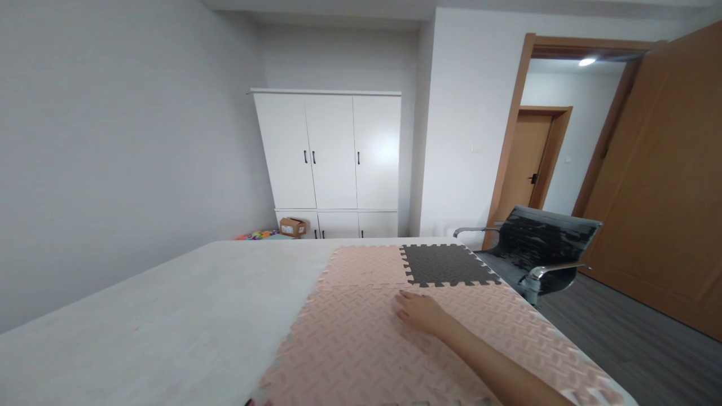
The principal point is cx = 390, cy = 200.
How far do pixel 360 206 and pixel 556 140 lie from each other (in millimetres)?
3529

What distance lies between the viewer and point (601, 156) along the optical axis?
5.166 feet

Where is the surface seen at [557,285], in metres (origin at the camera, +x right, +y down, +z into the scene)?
(0.921, 0.623, 0.972)

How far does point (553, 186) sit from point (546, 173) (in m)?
0.37

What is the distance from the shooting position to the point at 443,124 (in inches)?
49.50

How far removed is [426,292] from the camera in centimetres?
51.1

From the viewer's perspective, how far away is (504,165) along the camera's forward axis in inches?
56.92

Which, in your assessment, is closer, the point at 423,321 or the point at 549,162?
the point at 423,321

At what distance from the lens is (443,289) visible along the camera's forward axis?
52.6cm

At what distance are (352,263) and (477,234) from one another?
139.7 centimetres

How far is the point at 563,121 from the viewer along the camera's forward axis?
268.8 cm

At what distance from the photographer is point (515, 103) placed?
49.26 inches

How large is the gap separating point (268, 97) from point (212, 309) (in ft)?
5.28

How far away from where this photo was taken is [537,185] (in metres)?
3.36

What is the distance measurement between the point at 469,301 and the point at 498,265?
921 millimetres

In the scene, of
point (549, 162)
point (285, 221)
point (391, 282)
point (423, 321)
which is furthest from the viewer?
point (549, 162)

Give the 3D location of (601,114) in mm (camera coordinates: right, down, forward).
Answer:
(3774, -2030, 3126)

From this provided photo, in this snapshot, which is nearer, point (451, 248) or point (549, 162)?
point (451, 248)

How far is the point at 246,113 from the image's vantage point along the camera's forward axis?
4.033 ft

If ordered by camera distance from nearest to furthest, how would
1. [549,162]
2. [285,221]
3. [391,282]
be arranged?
[391,282] → [285,221] → [549,162]

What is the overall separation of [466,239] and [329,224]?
1.33 meters

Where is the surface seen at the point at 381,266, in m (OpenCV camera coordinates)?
(-0.038, 0.324, 0.647)
